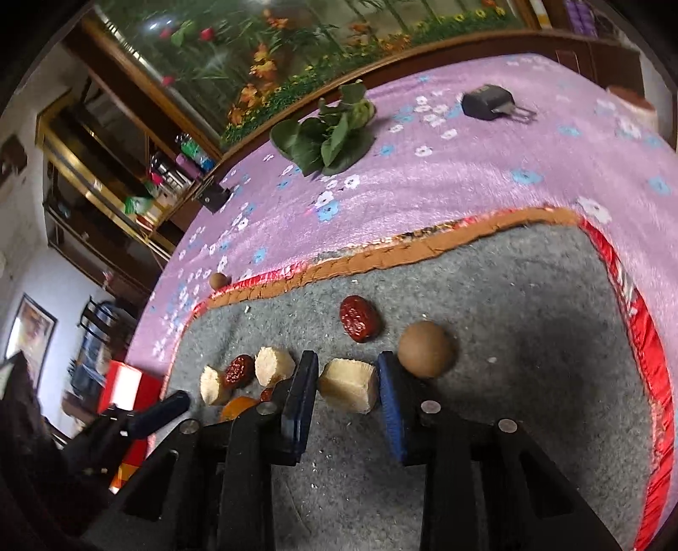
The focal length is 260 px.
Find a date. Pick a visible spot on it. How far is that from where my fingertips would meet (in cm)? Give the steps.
Where the fingertips would meet: pixel (348, 363), depth ≈ 12.9 cm
Date: pixel (359, 319), depth ≈ 13.3 cm
Ahead = object depth − fingertip depth = 13.3 − 12.9 = 0.4 cm
Right of the fingertips ≈ 0.6 cm
Down from the fingertips ≈ -2.2 cm
Distance = √(ahead² + right² + down²) = √(0.4² + 0.6² + (-2.2)²) = 2.3 cm
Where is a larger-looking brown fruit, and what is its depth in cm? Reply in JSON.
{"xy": [426, 349], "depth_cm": 10.1}
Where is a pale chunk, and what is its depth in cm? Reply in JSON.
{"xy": [350, 384], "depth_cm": 10.4}
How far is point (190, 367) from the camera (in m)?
0.223
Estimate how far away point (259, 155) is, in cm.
56.5
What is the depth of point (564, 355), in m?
0.079
